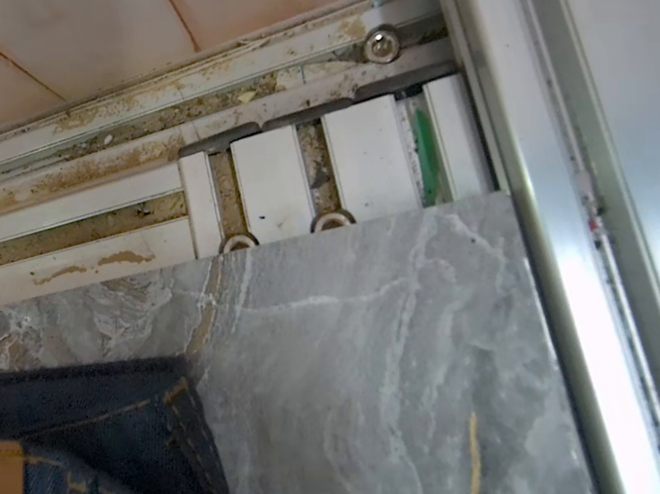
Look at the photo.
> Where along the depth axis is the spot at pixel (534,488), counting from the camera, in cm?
Depth: 16.1 centimeters.
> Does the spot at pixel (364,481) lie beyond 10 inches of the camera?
nope
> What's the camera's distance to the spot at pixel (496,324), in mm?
It's 164 millimeters away.
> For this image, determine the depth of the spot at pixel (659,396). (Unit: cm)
It's 16.2 centimeters away.
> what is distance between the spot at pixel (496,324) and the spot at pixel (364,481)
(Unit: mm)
52 millimeters or so.
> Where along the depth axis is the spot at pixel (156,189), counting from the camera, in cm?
The depth is 18.6 centimeters.
